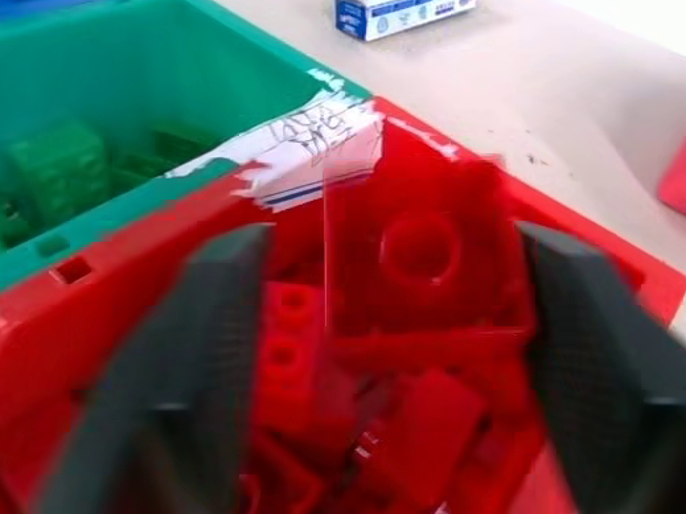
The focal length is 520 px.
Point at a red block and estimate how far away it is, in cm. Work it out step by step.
Pixel: (409, 456)
Edge pixels: (385, 419), (460, 460)
Size in the image = √((460 - 385)² + (460 - 419)²) = 85 px
Real size ≈ 2.2 cm
Distance = focal length · real size / size in the image = 520 · 2.2 / 85 = 13.5 cm
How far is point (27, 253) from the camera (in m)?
0.125
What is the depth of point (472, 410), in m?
0.148
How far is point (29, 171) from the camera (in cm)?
20.9
